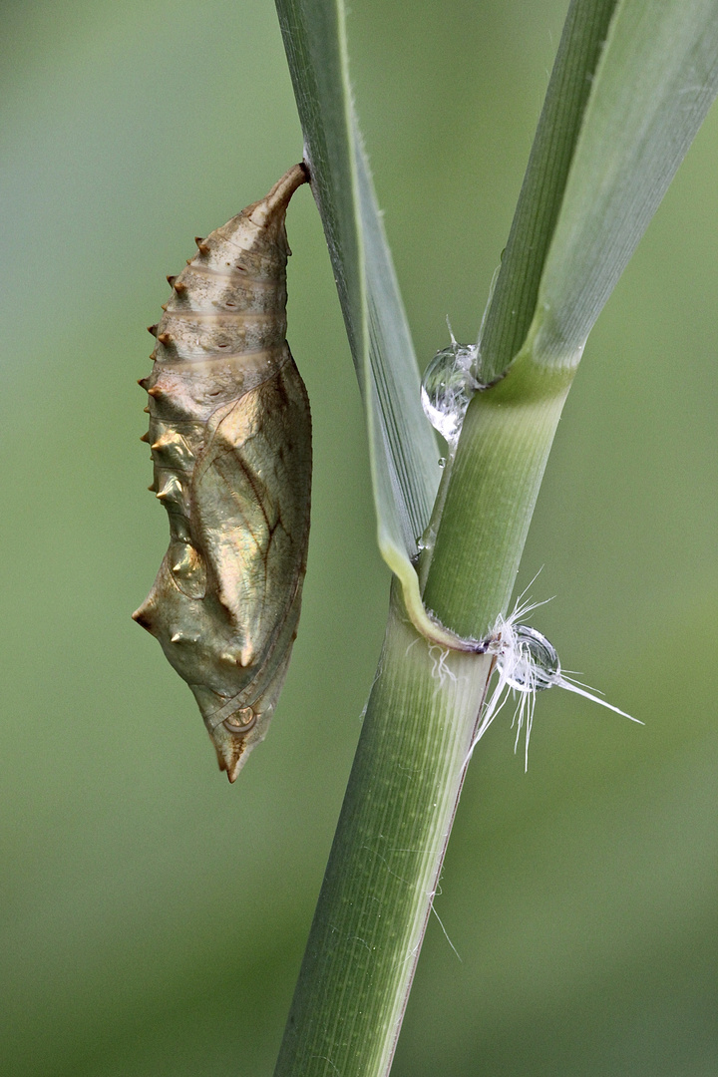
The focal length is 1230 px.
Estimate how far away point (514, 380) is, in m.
0.037
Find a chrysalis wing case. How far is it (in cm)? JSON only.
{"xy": [231, 475], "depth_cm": 4.8}
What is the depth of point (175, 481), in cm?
4.8
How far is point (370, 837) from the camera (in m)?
0.041
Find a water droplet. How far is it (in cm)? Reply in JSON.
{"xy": [449, 389], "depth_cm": 4.4}
